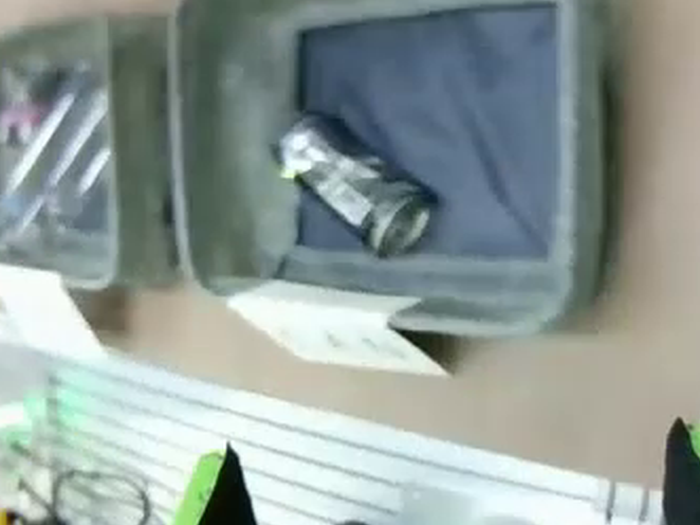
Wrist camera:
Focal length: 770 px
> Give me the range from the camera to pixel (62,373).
Approximately 1.013 m
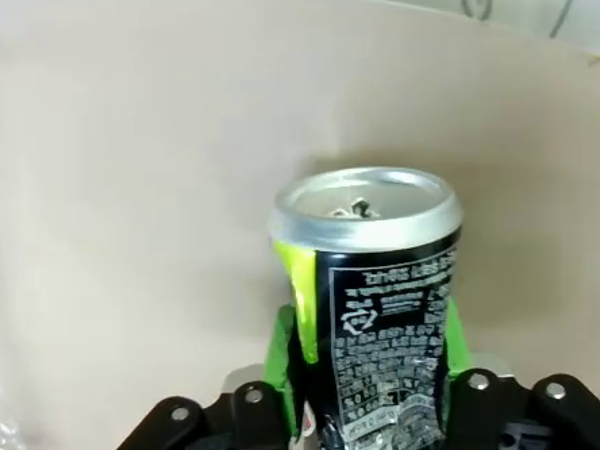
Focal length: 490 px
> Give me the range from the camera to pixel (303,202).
Approximately 0.117 m
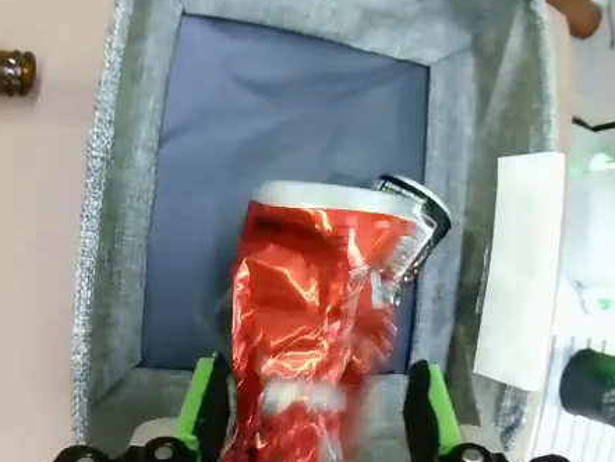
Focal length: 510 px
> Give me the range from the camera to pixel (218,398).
Approximately 0.131 m
